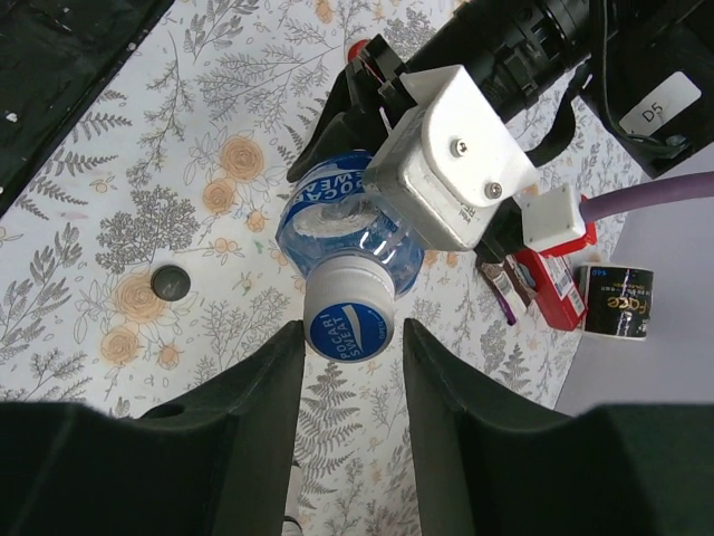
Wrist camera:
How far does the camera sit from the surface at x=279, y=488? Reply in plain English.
The surface at x=279, y=488 appears at a camera distance of 10 cm.
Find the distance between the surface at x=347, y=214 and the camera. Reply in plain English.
The surface at x=347, y=214 appears at a camera distance of 16 cm.
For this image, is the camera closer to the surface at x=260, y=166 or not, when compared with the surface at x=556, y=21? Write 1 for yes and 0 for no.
0
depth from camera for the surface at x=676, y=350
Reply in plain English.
The image puts the surface at x=676, y=350 at a depth of 61 cm.
